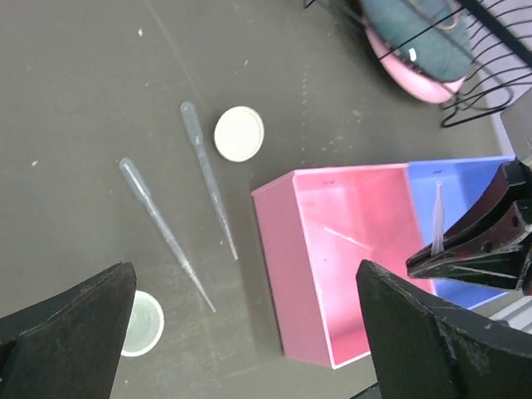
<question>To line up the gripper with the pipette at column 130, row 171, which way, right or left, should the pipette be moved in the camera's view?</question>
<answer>Right</answer>
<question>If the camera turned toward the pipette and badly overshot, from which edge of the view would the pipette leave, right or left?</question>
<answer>Right</answer>
